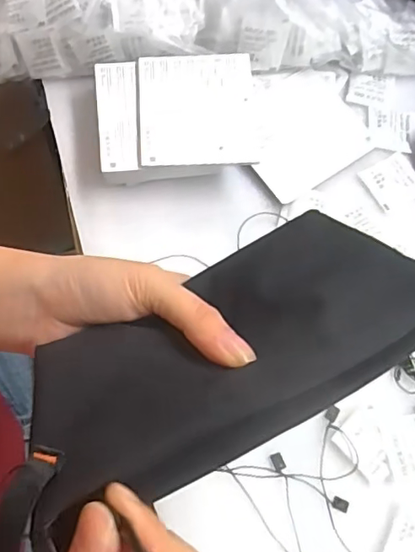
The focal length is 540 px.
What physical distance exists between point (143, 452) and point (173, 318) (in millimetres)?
63

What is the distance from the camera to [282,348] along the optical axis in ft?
0.76

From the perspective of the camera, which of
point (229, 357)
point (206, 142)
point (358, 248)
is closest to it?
point (229, 357)

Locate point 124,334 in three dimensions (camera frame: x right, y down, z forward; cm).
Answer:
(-3.9, 2.6, 24.8)

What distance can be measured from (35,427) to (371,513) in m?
0.25

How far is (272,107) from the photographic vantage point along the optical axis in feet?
1.49

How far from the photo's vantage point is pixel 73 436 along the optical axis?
21.0 centimetres

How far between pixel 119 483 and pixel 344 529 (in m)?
0.23

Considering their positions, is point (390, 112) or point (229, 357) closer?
point (229, 357)

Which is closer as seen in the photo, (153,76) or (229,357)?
(229,357)

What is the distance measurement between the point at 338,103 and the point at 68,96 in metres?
0.23

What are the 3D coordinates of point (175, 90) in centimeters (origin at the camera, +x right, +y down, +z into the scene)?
(-2.7, -14.9, 41.9)

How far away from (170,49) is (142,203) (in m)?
0.13

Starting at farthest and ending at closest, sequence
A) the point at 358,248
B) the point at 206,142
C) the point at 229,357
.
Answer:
the point at 206,142 → the point at 358,248 → the point at 229,357

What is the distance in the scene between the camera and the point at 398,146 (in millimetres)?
458

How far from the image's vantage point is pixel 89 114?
443 millimetres

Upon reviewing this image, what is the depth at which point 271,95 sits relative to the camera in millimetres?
455

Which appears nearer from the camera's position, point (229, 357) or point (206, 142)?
point (229, 357)

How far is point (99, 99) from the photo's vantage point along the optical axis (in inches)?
16.35

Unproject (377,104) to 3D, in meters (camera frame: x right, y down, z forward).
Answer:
(0.145, -0.150, 0.472)

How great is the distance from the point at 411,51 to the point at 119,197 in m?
0.28

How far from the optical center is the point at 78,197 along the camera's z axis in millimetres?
420

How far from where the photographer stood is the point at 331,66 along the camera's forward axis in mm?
463
